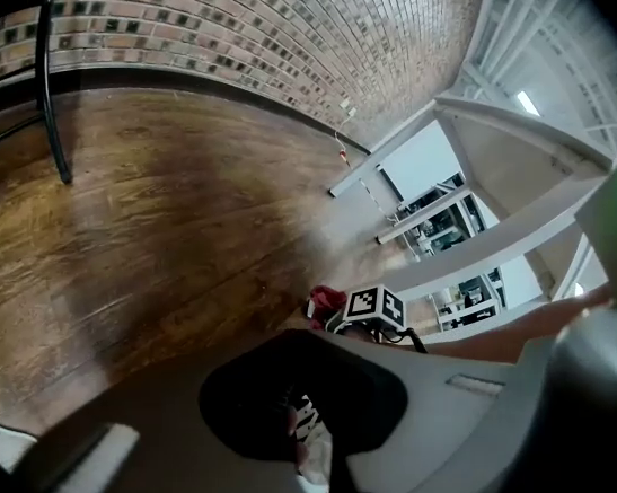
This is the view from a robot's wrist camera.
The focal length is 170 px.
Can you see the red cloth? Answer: Yes
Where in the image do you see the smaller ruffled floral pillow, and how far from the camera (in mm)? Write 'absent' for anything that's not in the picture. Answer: absent
